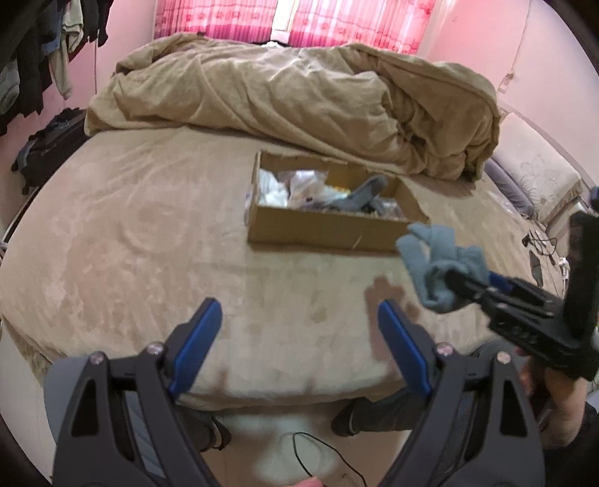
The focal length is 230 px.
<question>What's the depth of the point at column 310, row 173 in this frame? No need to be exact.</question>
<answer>30 centimeters.</answer>
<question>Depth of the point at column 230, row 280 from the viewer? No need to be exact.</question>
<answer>25 centimeters.</answer>
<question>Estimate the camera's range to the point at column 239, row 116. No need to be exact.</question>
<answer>44 centimeters.</answer>
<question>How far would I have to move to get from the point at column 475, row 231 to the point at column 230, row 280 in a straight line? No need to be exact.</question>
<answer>59 centimeters.</answer>
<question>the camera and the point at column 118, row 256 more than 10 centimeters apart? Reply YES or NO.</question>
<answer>YES.</answer>
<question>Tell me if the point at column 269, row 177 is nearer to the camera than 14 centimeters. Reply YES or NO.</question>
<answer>NO.</answer>
